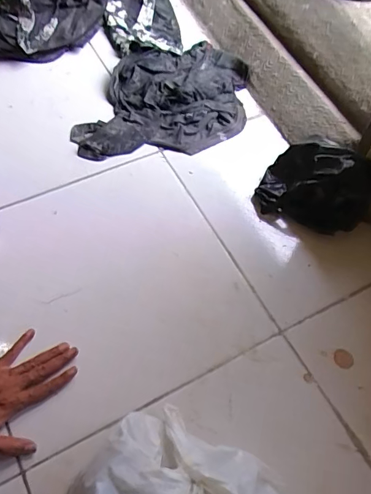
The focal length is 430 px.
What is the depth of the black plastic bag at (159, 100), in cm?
87.3
